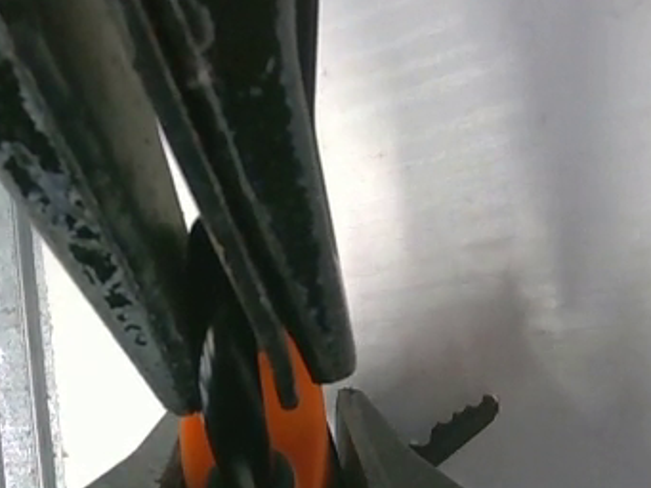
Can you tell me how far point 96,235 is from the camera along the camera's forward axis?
0.205 feet

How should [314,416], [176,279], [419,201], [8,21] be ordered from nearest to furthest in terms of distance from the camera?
[8,21] < [176,279] < [314,416] < [419,201]

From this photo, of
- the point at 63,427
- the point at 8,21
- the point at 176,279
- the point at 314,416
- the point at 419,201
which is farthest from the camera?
the point at 63,427

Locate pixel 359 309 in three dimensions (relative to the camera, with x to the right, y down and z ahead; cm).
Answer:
(0.7, 1.3, 15.0)

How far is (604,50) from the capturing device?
0.410ft

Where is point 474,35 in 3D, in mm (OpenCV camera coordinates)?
(26, -37, 138)

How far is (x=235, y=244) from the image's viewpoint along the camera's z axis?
0.220ft

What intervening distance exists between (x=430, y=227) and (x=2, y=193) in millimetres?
154

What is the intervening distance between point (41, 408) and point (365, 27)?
5.96 inches

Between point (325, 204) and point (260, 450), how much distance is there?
0.034 meters

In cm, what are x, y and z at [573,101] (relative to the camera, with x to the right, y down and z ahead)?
(4.1, -2.3, 12.7)

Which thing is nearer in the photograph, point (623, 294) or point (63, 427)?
point (623, 294)

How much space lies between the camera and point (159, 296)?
0.228ft

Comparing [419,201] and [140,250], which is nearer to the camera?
[140,250]

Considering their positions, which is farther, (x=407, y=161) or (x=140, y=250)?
(x=407, y=161)

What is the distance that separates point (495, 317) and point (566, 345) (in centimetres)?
1.3

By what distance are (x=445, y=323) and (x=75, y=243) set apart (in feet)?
0.292

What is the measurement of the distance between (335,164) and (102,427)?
0.335 ft

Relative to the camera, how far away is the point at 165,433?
0.113 metres

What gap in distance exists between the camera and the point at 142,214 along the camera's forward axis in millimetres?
66

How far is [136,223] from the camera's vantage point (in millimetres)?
65

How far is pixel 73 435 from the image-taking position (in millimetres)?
206

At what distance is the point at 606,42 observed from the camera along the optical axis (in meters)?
0.125
